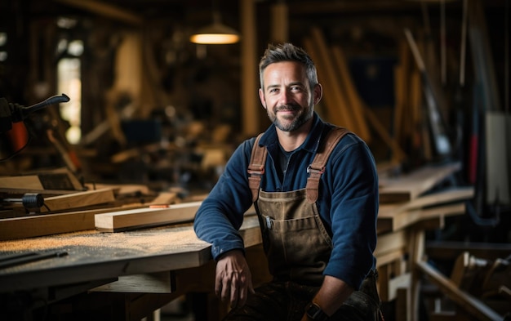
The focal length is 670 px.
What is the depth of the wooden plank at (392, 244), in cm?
397.3
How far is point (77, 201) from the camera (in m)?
3.059
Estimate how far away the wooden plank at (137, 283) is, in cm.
253.9
